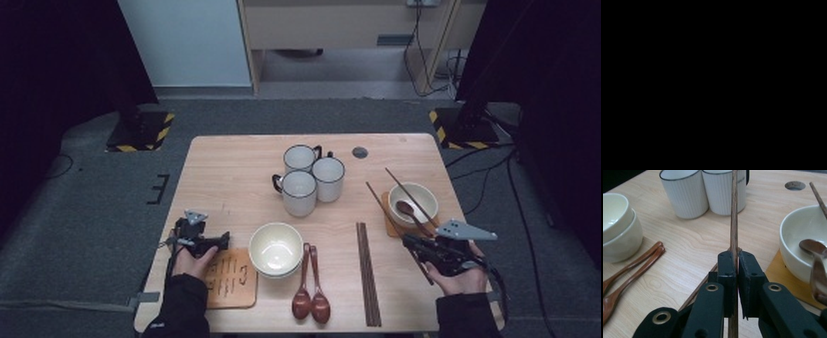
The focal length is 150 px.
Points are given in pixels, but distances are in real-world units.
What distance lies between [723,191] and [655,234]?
0.174 m

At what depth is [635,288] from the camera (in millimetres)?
258

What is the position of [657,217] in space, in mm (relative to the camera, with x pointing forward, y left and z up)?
(386, 144, 92)

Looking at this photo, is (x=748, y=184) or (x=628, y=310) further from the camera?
(x=748, y=184)

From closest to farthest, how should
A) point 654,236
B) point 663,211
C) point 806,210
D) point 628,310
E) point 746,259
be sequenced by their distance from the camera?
point 746,259 < point 806,210 < point 628,310 < point 654,236 < point 663,211

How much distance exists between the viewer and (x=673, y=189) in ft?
0.971

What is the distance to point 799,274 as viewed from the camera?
0.592 feet

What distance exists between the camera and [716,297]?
6.4cm

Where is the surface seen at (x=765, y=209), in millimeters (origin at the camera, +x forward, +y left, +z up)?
(335, -114, 100)

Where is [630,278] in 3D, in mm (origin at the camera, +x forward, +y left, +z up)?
(259, 142, -42)

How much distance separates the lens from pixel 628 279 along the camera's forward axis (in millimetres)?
258

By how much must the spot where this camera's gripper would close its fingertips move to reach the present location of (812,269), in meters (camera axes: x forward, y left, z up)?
(0.023, -0.076, -0.008)

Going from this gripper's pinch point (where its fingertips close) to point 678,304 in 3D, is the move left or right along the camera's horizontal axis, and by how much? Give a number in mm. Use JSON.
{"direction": "left", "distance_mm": 68}

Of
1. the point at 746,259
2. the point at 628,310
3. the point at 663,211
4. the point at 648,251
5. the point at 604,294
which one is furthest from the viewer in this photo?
the point at 663,211

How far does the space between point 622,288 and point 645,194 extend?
33.4 centimetres

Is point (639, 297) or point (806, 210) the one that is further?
point (639, 297)

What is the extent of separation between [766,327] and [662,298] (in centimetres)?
20.2

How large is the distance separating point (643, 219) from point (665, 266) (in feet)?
0.597

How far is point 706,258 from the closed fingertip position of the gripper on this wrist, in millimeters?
165

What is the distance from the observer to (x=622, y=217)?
249 millimetres

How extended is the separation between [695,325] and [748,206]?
34.3cm

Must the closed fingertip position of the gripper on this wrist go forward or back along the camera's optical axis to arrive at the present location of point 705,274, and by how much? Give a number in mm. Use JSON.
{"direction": "forward", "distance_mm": 141}

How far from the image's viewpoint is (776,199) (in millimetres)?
352

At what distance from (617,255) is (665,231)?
4.21 inches

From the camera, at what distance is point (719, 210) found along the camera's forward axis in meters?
0.331

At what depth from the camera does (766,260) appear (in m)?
0.249
